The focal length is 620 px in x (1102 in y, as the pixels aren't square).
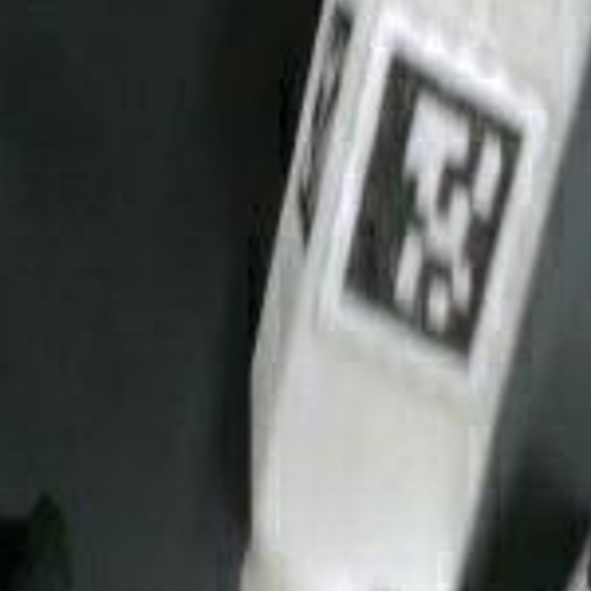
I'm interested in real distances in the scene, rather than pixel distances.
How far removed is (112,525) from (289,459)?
0.159ft

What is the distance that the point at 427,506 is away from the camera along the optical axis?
3.57 inches

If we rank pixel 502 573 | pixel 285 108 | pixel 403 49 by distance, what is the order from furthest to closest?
pixel 502 573 > pixel 285 108 > pixel 403 49

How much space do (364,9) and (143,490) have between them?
6.9 centimetres

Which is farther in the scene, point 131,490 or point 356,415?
point 131,490

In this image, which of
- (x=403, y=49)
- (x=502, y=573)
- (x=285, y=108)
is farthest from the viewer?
(x=502, y=573)

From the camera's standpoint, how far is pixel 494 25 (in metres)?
0.08

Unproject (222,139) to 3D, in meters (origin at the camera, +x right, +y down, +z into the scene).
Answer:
(-0.013, -0.015, 0.108)

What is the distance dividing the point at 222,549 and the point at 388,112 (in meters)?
0.07

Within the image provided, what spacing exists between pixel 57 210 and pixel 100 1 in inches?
0.87

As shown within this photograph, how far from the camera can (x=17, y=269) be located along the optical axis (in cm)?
11.0

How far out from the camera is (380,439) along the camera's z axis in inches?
3.49

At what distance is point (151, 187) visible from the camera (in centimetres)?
10.9

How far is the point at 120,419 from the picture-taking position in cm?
11.7

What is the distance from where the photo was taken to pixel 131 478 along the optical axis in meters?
0.12

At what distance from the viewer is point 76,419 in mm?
116

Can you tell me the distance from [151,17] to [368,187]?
44 mm

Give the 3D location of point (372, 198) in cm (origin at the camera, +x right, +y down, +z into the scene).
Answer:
(1.0, -0.7, 8.3)

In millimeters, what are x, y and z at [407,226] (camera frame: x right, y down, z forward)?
(15, -5, 84)

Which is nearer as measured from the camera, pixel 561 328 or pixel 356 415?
pixel 356 415

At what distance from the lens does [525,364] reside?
122mm

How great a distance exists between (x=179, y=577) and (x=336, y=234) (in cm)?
6.1

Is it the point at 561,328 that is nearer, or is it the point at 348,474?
the point at 348,474
